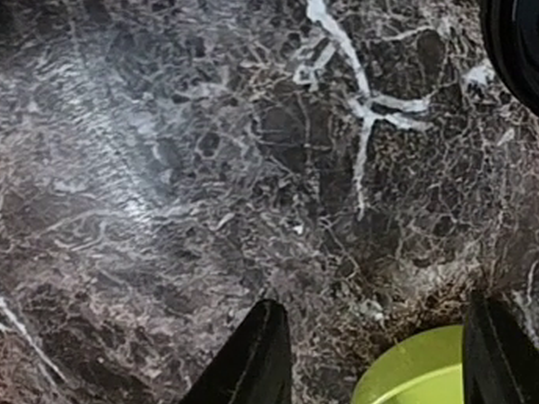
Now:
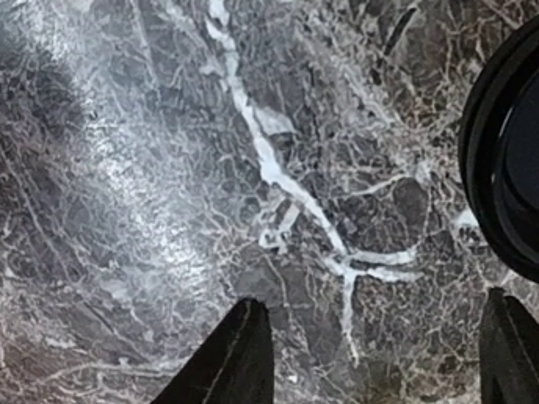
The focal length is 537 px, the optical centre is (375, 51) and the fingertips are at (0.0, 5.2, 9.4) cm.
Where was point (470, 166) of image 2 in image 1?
[495, 7]
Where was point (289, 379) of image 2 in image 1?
[294, 230]
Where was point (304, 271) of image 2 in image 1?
[329, 111]
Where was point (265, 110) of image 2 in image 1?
out of view
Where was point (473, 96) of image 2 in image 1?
out of view
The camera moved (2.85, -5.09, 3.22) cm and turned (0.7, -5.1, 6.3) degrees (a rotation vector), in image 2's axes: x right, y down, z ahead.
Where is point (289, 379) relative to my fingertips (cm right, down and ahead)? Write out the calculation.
Same point in image 1: (294, 230)
Lens distortion: too large to triangulate
Depth ≈ 18.6 cm
Right of the camera ≈ -3.5 cm
Down from the camera ≈ 13.2 cm
Offset = (right, down, depth) − fingertips = (-3.5, 13.2, 18.6) − (0.0, 5.2, 9.4) = (-3.5, 8.0, 9.2) cm
Is that point where the fingertips would close? no
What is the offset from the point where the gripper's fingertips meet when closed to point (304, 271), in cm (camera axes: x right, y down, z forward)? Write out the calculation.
Same point in image 1: (329, 111)
Lens distortion: too large to triangulate
Depth ≈ 17.7 cm
Right of the camera ≈ -2.5 cm
Down from the camera ≈ 7.7 cm
Offset = (right, down, depth) − fingertips = (-2.5, 7.7, 17.7) − (0.0, 5.2, 9.4) = (-2.5, 2.5, 8.3) cm
Is that point where the fingertips would close? no
